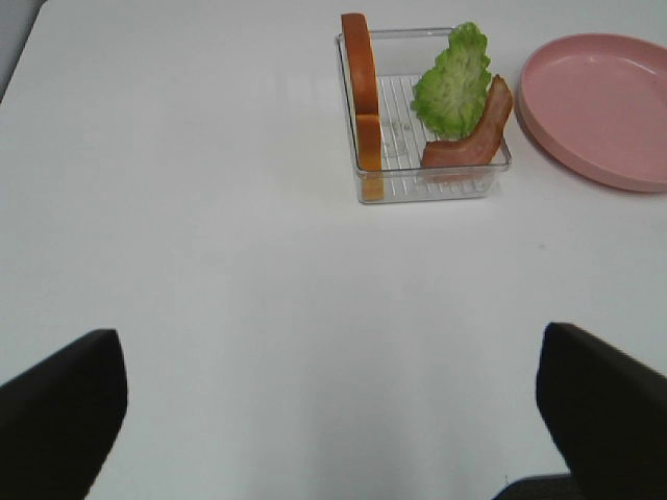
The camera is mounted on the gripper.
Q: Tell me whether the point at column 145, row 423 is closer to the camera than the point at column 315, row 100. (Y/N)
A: Y
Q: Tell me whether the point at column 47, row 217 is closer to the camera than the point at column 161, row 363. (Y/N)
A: N
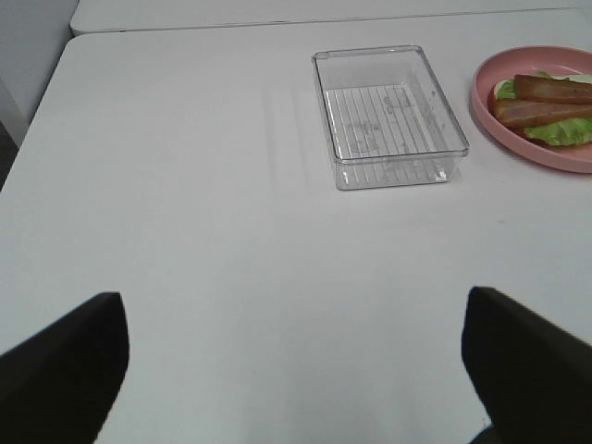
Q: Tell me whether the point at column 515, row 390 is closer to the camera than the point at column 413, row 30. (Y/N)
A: Y
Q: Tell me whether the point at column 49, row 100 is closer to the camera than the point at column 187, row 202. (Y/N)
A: N
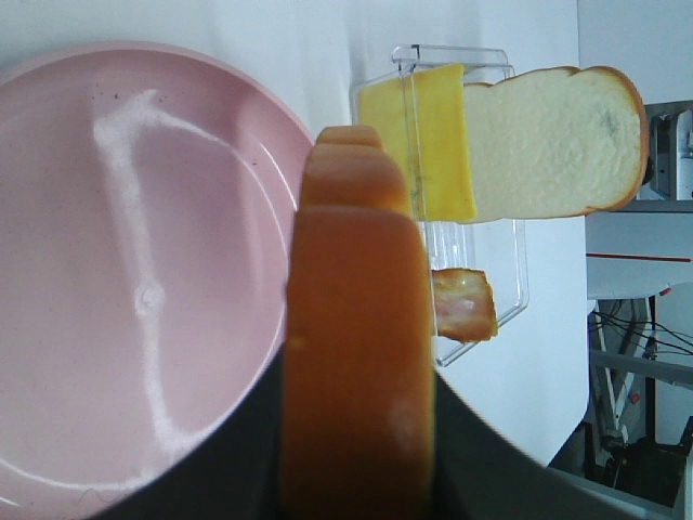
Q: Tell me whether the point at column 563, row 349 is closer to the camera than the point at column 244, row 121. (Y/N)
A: N
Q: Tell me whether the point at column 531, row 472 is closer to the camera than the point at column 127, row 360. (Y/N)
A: Y
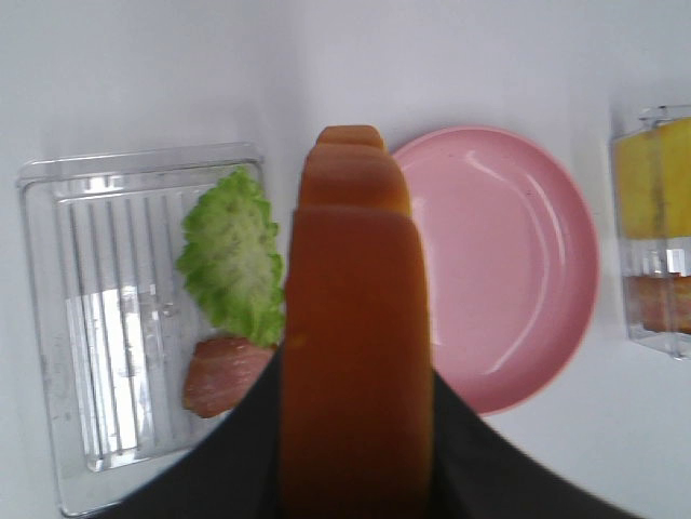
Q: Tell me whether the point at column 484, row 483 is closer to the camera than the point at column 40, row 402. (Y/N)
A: Y
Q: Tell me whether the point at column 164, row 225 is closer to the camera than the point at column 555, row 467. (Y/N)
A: Y
